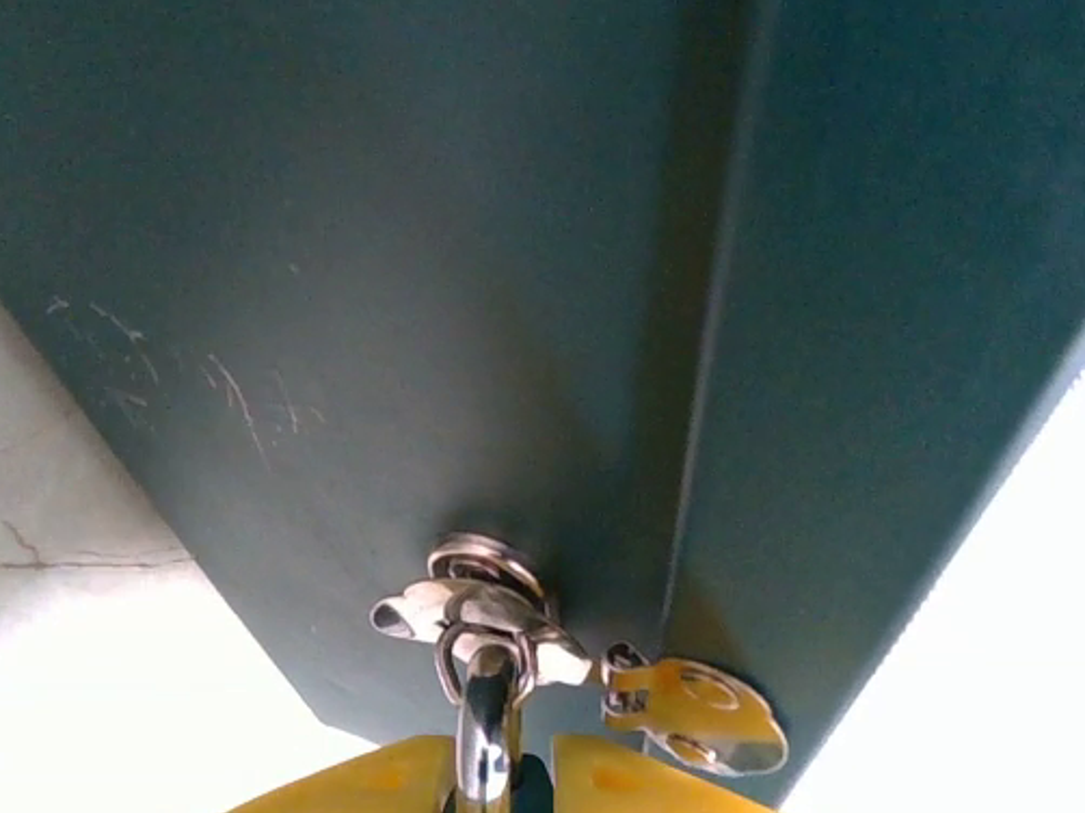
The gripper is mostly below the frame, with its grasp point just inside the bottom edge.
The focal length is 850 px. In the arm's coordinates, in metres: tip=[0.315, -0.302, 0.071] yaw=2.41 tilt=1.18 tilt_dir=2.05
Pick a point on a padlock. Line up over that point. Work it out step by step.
Padlock: at (487, 729)
Spot straight below the gripper: (121, 626)
Error right in the image ≈ -0.006 m, ignoring height (the point only appears right of the landing spot because of the viewpoint)
Error up in the image ≈ 0.025 m, ignoring height (the point only appears below the landing spot because of the viewpoint)
Image right, in the arm's axes = (cos(yaw), sin(yaw)) = (cos(2.41), sin(2.41)) = (-0.744, 0.668)
Image up, in the arm's axes = (-sin(yaw), cos(yaw)) = (-0.668, -0.744)
Move = error right · image right + error up · image up = -0.006 · (-0.744, 0.668) + 0.025 · (-0.668, -0.744) = (-0.012, -0.023) m
Target = tip + move = (0.315, -0.302) + (-0.012, -0.023) = (0.303, -0.325) m
Length of the move = √((-0.012)² + (-0.023)²) = 0.026 m
Lined up before moving (within 0.02 m)? 0.026 ≥ 0.02, so no
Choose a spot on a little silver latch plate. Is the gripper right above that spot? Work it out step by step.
Little silver latch plate: at (692, 718)
Spot straight below the gripper: (121, 626)
Error right in the image ≈ 0.008 m
Error up in the image ≈ 0.012 m, ignoring height (the point only appears below the landing spot because of the viewpoint)
Image right, in the arm's axes = (cos(yaw), sin(yaw)) = (cos(2.41), sin(2.41)) = (-0.744, 0.668)
Image up, in the arm's axes = (-sin(yaw), cos(yaw)) = (-0.668, -0.744)
Move = error right · image right + error up · image up = 0.008 · (-0.744, 0.668) + 0.012 · (-0.668, -0.744) = (-0.014, -0.004) m
Target = tip + move = (0.315, -0.302) + (-0.014, -0.004) = (0.301, -0.306) m
Length of the move = √((-0.014)² + (-0.004)²) = 0.015 m
Lined up (within 0.02 m)? 0.015 < 0.02, so yes
